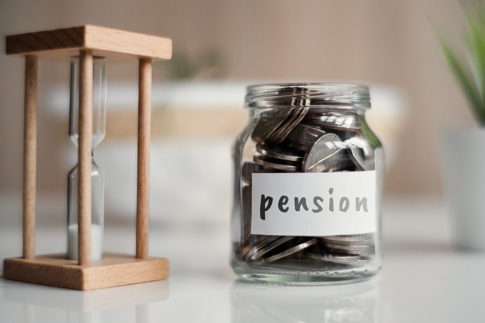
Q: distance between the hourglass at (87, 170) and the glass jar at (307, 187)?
around 8.5 centimeters
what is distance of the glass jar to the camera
around 33.3 centimeters
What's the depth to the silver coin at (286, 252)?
around 32.8 centimeters
